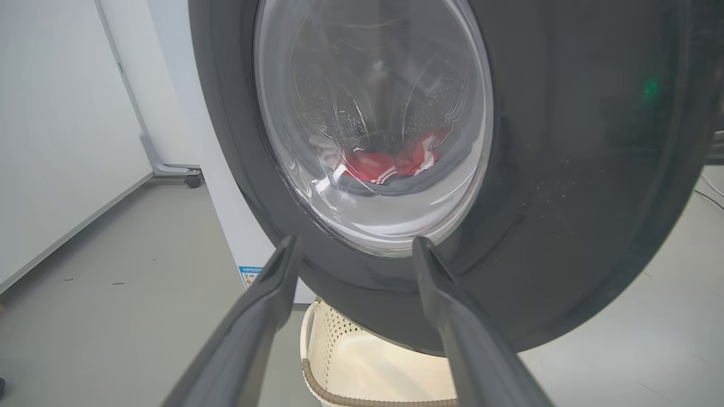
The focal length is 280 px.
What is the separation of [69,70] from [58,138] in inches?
7.58

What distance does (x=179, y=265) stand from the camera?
68.3 centimetres

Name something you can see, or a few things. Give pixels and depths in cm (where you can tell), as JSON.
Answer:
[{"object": "caster", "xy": [192, 181], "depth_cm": 100.8}, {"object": "red clothes", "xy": [390, 164]}]

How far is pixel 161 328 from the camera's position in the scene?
0.545 m

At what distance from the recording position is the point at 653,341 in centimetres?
56.6

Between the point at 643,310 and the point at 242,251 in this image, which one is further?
the point at 643,310

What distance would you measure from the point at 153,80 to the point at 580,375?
54.39 inches

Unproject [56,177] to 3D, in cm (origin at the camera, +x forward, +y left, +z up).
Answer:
(70.4, 82.8, 10.2)

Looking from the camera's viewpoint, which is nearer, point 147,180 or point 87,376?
point 87,376

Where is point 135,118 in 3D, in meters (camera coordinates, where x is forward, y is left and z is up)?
(0.944, 0.800, 0.342)

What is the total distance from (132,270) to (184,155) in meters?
0.528

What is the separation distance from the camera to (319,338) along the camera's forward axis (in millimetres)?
431

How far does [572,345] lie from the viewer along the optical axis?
55.7 cm

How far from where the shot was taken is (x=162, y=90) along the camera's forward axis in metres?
0.893

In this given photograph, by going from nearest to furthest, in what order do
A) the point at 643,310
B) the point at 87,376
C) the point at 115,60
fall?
the point at 87,376, the point at 643,310, the point at 115,60

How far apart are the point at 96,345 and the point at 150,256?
0.248 metres

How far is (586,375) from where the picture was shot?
0.506m

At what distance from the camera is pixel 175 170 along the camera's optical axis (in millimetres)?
1043
